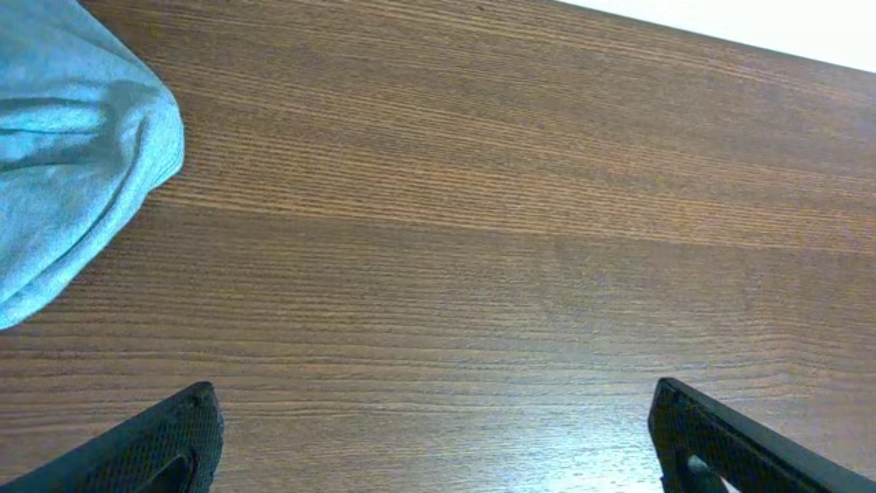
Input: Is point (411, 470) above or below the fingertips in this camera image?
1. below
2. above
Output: 1
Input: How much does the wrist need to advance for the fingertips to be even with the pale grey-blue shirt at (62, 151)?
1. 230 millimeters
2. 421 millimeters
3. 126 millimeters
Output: 3
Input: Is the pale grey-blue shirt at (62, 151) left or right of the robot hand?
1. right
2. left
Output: 2
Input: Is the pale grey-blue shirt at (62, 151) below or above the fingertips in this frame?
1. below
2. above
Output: 2
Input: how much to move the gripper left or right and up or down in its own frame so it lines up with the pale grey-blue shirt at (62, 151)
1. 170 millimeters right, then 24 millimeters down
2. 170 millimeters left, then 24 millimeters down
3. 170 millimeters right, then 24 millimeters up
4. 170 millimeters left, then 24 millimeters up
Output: 4
